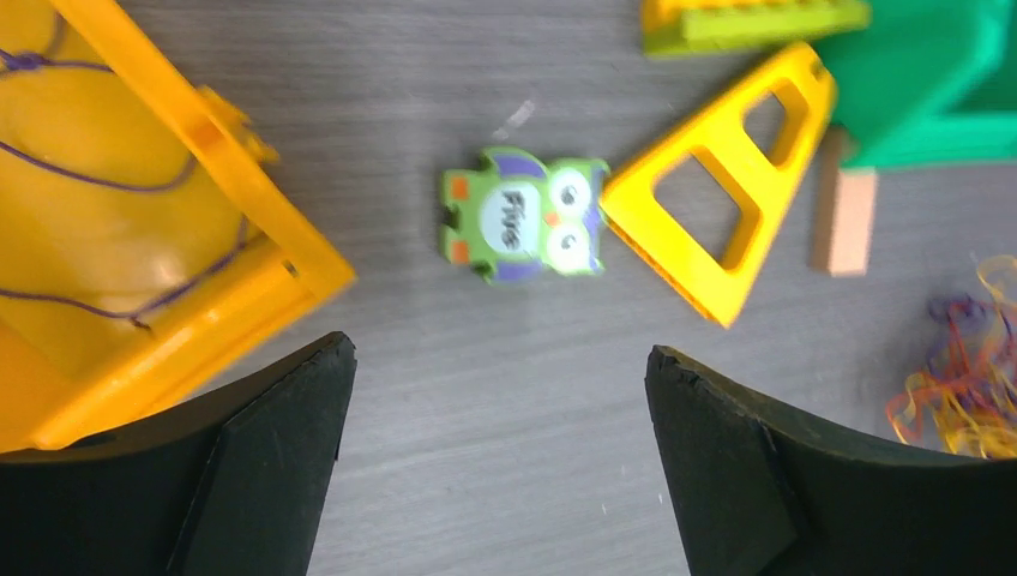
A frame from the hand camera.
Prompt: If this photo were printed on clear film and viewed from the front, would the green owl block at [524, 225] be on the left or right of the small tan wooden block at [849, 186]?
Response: left

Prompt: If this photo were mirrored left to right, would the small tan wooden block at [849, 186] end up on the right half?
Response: no

